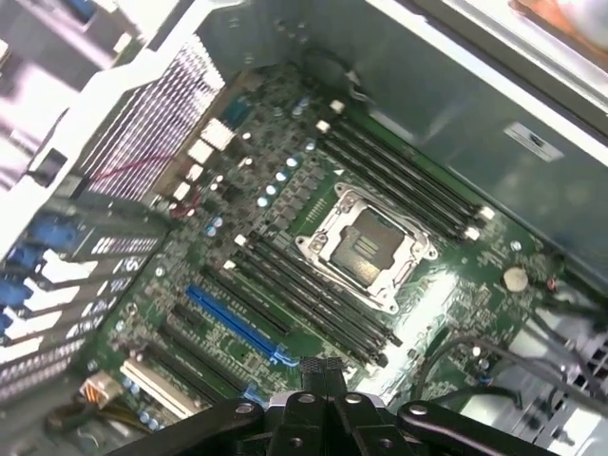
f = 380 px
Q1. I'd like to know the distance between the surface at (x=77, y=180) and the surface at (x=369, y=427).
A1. Approximately 7.0 in.

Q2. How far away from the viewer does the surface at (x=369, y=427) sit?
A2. The depth is 3.5 in.

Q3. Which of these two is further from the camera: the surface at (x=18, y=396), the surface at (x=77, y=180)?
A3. The surface at (x=18, y=396) is deeper.

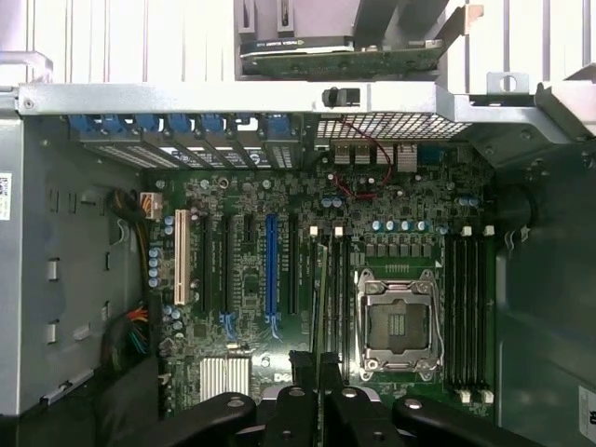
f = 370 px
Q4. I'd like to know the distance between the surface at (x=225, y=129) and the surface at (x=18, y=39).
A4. Approximately 11.8 in.

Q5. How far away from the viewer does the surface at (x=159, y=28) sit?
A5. The depth is 14.4 in.

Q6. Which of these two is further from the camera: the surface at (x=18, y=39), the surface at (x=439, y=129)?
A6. The surface at (x=18, y=39) is deeper.

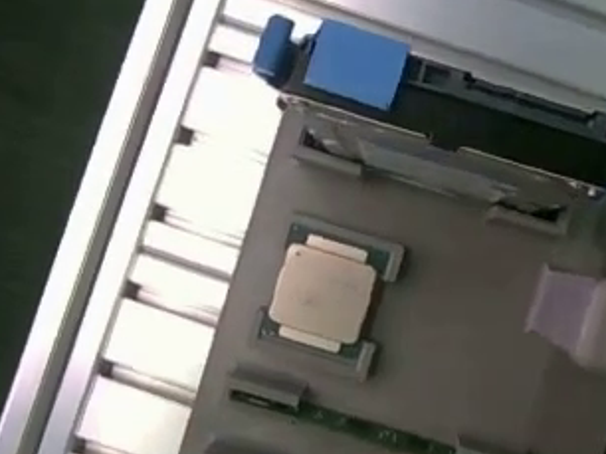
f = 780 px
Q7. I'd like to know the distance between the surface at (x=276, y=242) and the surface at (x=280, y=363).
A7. Approximately 2.3 in.

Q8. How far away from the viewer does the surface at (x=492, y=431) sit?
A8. The depth is 14.3 in.

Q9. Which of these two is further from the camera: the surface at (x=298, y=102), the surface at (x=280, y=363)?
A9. The surface at (x=280, y=363) is deeper.

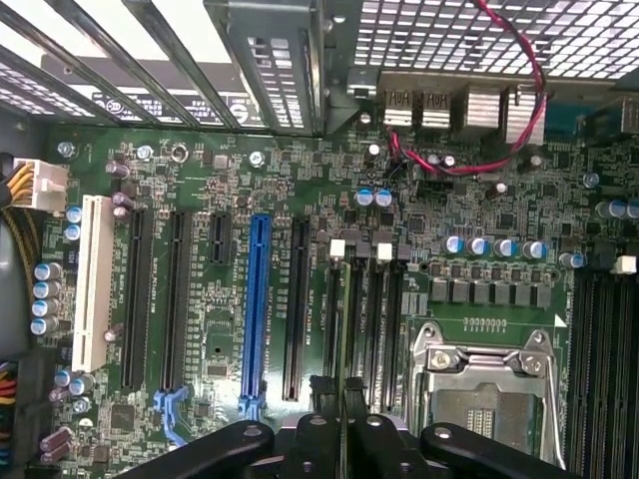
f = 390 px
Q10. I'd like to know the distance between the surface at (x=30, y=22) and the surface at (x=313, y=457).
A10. Approximately 5.4 in.

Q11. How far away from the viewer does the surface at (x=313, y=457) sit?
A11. The depth is 3.2 in.

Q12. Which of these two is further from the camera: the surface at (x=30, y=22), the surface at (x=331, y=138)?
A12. The surface at (x=331, y=138) is deeper.

